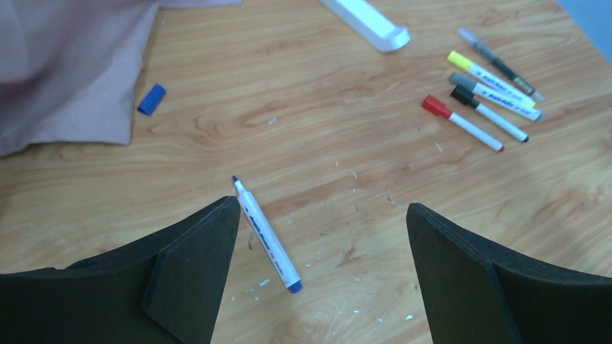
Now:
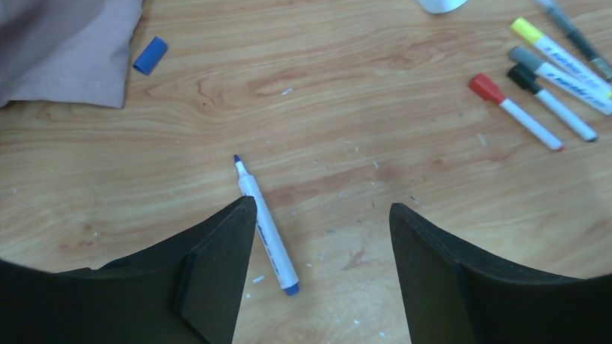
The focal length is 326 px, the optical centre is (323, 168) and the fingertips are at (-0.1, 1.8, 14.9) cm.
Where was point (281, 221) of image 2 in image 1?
[279, 229]
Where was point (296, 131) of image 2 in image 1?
[284, 152]
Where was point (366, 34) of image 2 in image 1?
[333, 71]
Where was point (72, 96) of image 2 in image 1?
[87, 136]
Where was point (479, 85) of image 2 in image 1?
[430, 104]
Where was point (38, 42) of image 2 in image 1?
[53, 94]
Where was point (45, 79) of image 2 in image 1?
[62, 123]
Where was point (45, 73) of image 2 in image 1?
[62, 118]
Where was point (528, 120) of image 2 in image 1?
[473, 129]
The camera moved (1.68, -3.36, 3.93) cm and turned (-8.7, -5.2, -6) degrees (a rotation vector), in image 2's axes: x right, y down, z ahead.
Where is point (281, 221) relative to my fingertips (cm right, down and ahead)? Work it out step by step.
In image 1: (279, 229)
Lens distortion: small
With the camera's turn undone = (279, 229) rotated by (8.7, 5.2, 6) degrees = (306, 175)
Shift in y = 175 - 221 = -46 px
Pixels from centre = 175 - 168 = 7 px
Depth = (focal length × move down - pixels from centre × move ahead) / shift = (326 × (-3.36) - 7 × 3.93) / (-46) = (-1095.36 - 27.51) / (-46) = -1122.87 / (-46) = 24.4 cm
Right of the camera = (x - centre x) × depth / focal length = (281 - 323) × 24.4 / 326 = -3.1 cm
Down from the camera = (y - centre y) × depth / focal length = (221 - 168) × 24.4 / 326 = 4.0 cm
From the fingertips = (right, down, depth) - fingertips = (-3.1, 4.0, 24.4) - (-0.1, 1.8, 14.9) = (-3.0, 2.2, 9.5) cm
Between the fingers? no
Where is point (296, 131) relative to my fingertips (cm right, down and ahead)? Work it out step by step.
In image 1: (284, 152)
Lens distortion: small
With the camera's turn undone = (284, 152) rotated by (8.7, 5.2, 6) degrees = (318, 99)
Shift in y = 99 - 131 = -32 px
Pixels from centre = 99 - 168 = -69 px
Depth = (focal length × move down - pixels from centre × move ahead) / shift = (326 × (-3.36) - (-69) × 3.93) / (-32) = (-1095.36 - (-271.17)) / (-32) = -824.19 / (-32) = 25.8 cm
Right of the camera = (x - centre x) × depth / focal length = (296 - 323) × 25.8 / 326 = -2.1 cm
Down from the camera = (y - centre y) × depth / focal length = (131 - 168) × 25.8 / 326 = -2.9 cm
From the fingertips = (right, down, depth) - fingertips = (-2.1, -2.9, 25.8) - (-0.1, 1.8, 14.9) = (-2.0, -4.7, 10.9) cm
Between the fingers? no
